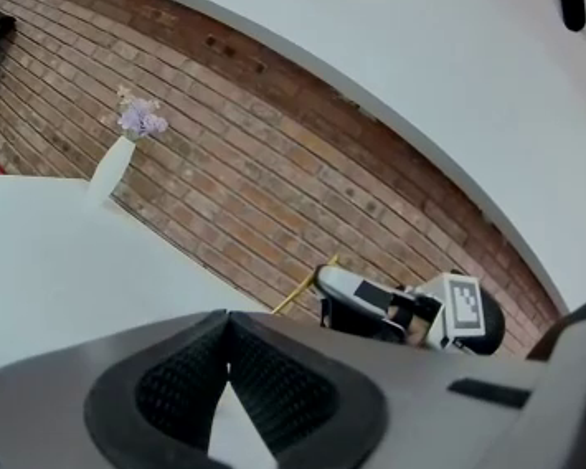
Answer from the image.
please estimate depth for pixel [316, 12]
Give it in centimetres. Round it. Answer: 55
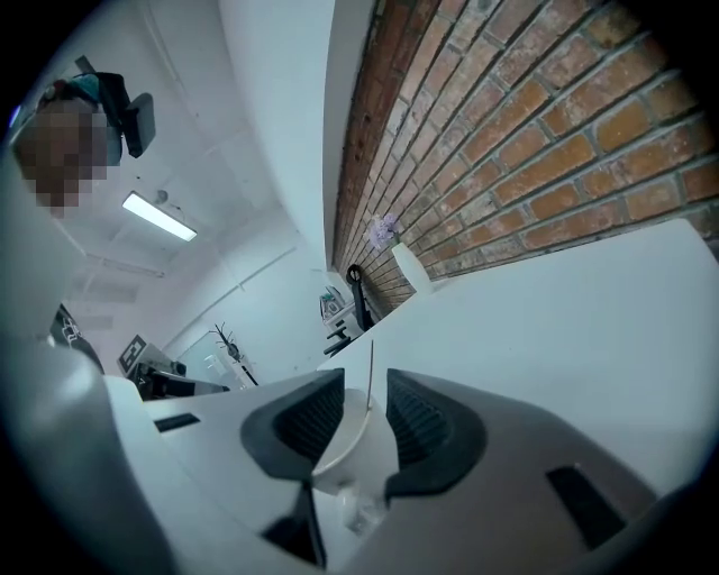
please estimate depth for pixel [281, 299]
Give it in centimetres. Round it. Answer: 287
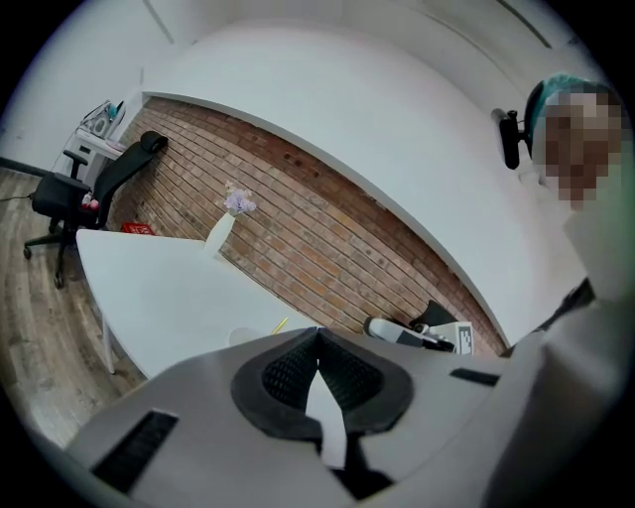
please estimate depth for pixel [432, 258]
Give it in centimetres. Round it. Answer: 78
